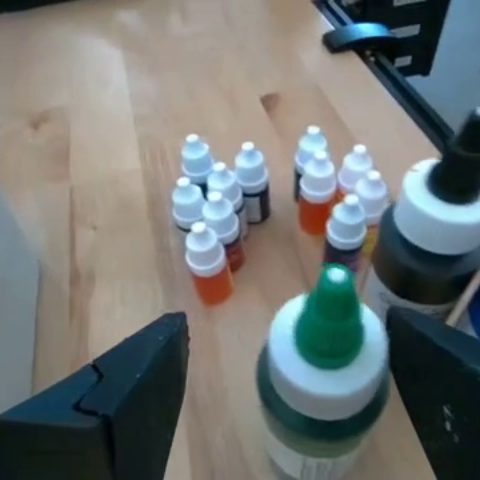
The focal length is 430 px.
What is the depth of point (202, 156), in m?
0.23
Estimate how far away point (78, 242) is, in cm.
24.8
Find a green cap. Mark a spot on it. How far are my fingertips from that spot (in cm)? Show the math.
Where the fingertips would meet: at (285, 320), depth ~ 11.0 cm
Green cap: at (328, 328), depth ~ 8.3 cm
Forward = object depth - fingertip depth = 8.3 - 11.0 = -2.7 cm
Right of the fingertips ~ 0.6 cm
Down from the fingertips ~ -0.3 cm
Straight-line distance = sqrt(forward**2 + right**2 + down**2) = sqrt((-2.7)**2 + 0.6**2 + (-0.3)**2) = 2.8 cm
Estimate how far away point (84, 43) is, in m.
0.41
